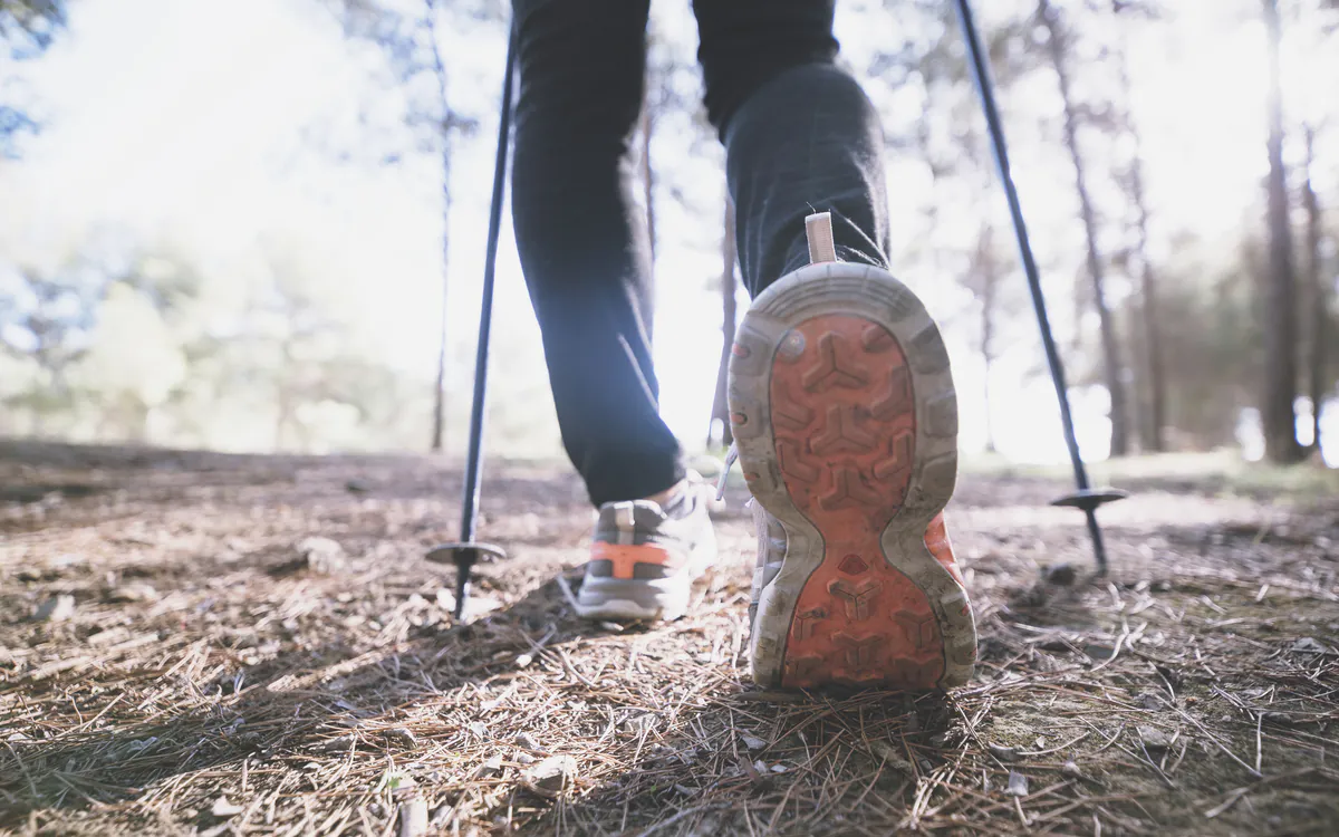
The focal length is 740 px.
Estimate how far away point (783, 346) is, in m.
0.368
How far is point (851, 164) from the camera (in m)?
0.444
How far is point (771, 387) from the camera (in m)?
0.372
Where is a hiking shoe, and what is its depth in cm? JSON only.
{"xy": [849, 483], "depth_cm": 37.1}
